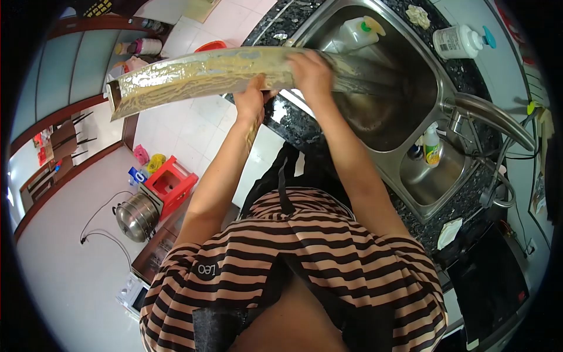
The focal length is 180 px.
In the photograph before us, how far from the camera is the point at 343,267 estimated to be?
171 mm

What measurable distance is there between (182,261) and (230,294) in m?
0.10

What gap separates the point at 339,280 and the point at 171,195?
4.819ft

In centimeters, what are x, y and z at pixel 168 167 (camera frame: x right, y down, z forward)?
(-104.0, -10.8, 139.1)

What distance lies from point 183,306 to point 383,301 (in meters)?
0.21

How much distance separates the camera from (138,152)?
1546 millimetres

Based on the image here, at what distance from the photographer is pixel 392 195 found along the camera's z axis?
497 millimetres

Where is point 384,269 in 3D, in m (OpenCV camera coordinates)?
(0.112, 0.099, 0.158)

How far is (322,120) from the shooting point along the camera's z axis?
1.196 feet

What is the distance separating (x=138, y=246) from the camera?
977 mm

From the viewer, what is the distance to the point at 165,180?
5.302 feet

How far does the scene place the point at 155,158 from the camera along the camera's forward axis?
146.4 centimetres

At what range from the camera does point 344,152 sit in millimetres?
350

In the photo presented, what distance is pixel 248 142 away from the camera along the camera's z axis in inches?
13.99

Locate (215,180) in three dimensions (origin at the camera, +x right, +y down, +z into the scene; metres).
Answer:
(-0.127, 0.002, 0.324)
